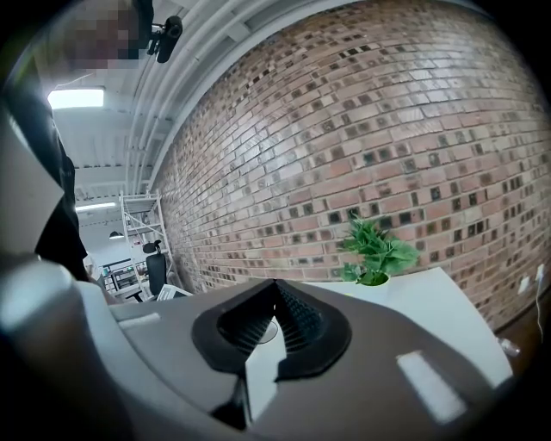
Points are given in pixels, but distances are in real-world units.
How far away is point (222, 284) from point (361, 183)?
1178mm

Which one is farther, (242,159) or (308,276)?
(242,159)

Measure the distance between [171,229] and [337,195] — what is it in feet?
6.425

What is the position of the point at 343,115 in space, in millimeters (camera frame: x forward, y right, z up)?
(399, 264, 398)

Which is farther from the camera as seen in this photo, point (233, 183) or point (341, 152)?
point (233, 183)

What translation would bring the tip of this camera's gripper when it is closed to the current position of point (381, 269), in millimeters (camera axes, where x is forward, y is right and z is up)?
(184, 301, -92)

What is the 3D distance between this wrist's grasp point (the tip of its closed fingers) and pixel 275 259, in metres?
0.582

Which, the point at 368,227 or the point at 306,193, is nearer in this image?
the point at 368,227

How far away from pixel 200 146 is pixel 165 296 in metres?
1.103

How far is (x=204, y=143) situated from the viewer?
2.818 ft

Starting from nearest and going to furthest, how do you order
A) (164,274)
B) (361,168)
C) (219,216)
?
(361,168) < (219,216) < (164,274)

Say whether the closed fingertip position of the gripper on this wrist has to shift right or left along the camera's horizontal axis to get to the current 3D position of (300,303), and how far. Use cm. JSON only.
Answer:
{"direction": "right", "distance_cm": 2.3}

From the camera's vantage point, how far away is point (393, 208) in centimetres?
37.1

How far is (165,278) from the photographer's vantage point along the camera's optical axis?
1093mm

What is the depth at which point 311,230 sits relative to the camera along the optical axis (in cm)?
54.4

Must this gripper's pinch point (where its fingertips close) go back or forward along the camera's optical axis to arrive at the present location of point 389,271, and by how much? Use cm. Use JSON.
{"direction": "forward", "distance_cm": 16.8}

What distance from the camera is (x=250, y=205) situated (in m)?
0.698

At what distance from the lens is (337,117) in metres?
0.414

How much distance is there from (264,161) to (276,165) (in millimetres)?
75

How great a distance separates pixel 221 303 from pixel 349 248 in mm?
390

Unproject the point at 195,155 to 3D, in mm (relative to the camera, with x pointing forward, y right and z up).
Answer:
(938, -681, 524)

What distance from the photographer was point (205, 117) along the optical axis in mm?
832

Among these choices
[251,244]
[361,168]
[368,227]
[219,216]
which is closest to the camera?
[368,227]

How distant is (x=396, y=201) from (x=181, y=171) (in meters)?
1.647

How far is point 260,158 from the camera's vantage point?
2.040 ft

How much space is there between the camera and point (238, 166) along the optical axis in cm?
70.5

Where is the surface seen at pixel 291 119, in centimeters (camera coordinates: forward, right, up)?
(50.8, 6.8, 44.6)
